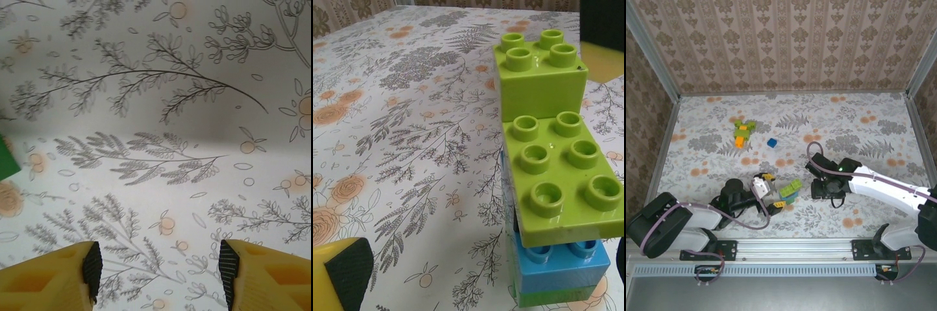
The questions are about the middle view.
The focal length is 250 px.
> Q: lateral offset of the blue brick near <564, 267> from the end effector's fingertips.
0.02 m to the right
